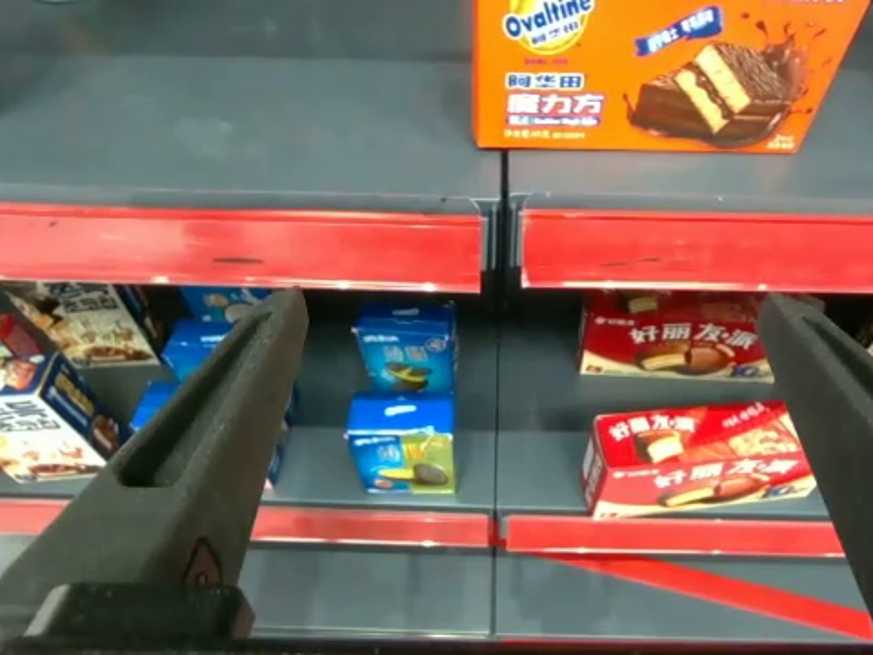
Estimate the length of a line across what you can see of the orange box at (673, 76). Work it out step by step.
Real size ≈ 16.7 cm
Edges: (475, 76), (833, 76)
Size in pixels = 833 - 475 = 358 px
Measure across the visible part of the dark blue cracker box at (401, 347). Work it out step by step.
Real size ≈ 9.7 cm
Edges: (361, 347), (455, 347)
Size in pixels = 455 - 361 = 94 px
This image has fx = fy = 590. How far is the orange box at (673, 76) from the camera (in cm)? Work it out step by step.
Depth = focal length × real size / size in pixels = 590 × 16.7 / 358 = 27.5 cm
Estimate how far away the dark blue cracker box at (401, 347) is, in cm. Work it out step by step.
Depth = focal length × real size / size in pixels = 590 × 9.7 / 94 = 60.9 cm
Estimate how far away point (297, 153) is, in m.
0.316
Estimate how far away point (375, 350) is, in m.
0.610
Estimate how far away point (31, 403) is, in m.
0.514
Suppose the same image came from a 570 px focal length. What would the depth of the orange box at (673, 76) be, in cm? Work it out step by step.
Depth = focal length × real size / size in pixels = 570 × 16.7 / 358 = 26.6 cm
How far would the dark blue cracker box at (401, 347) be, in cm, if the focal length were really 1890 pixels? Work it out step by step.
Depth = focal length × real size / size in pixels = 1890 × 9.7 / 94 = 195.0 cm
